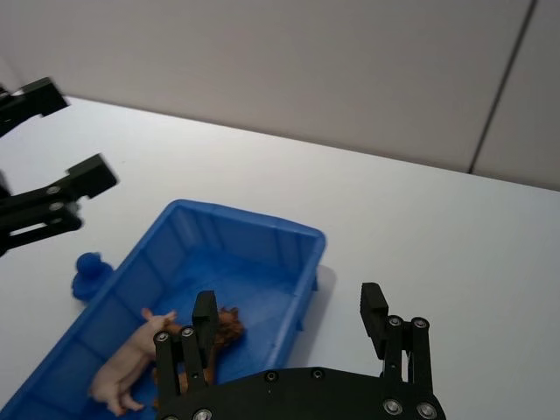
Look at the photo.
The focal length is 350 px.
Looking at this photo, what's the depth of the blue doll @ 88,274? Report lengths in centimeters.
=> 37.9 cm.
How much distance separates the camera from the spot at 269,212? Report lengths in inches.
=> 17.9 in.
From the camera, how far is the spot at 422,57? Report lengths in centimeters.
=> 39.8 cm.
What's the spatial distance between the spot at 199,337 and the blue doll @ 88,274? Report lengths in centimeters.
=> 29.2 cm.
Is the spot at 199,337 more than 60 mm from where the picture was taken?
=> Yes.
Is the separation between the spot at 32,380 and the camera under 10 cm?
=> No.
